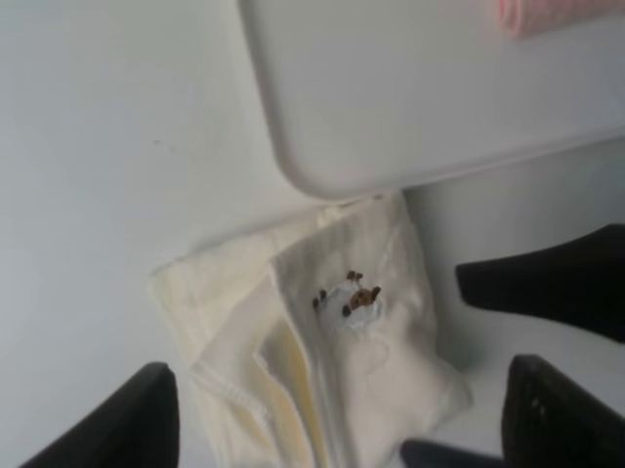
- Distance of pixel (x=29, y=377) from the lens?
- ~12.1 inches
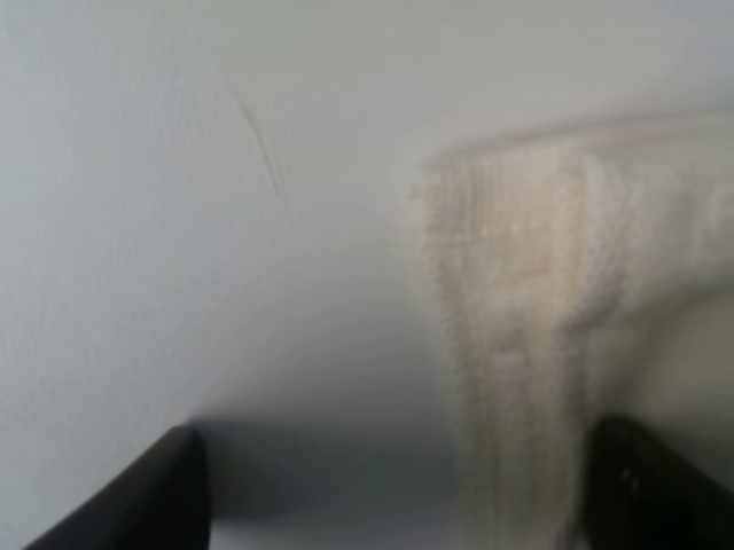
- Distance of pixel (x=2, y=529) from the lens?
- ~4.8 inches
